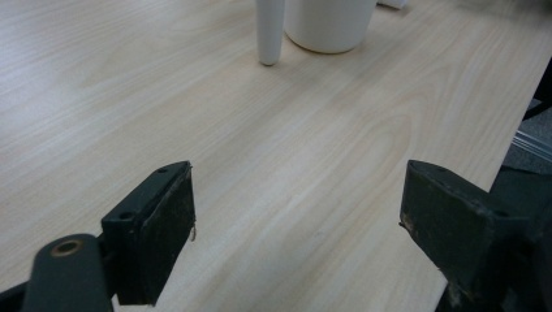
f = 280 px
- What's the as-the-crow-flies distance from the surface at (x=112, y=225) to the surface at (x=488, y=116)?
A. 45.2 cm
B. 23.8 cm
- B
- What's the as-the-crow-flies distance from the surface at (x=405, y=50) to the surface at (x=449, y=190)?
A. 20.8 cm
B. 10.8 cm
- A
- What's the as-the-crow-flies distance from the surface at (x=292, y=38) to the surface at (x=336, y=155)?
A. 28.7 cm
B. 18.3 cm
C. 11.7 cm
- C
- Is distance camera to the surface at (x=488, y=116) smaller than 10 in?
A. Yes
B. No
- A
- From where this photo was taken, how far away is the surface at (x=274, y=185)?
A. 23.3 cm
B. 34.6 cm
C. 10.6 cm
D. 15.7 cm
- D
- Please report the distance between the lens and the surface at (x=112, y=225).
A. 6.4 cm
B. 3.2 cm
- A
